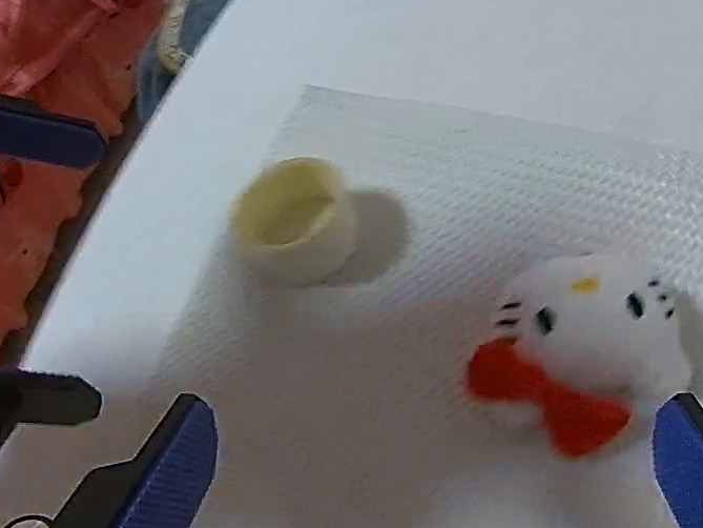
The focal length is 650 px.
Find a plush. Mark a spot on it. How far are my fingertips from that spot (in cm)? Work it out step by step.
Where the fingertips would meet: pixel (430, 413), depth ~ 12.9 cm
Plush: pixel (583, 348), depth ~ 17.7 cm
Ahead = object depth - fingertip depth = 17.7 - 12.9 = 4.8 cm
Right of the fingertips ~ 4.3 cm
Down from the fingertips ~ -0.5 cm
Total distance = sqrt(ahead**2 + right**2 + down**2) = sqrt(4.8**2 + 4.3**2 + (-0.5)**2) = 6.5 cm
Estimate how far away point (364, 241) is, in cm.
24.2
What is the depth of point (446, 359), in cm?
21.2
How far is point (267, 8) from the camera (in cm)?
33.4
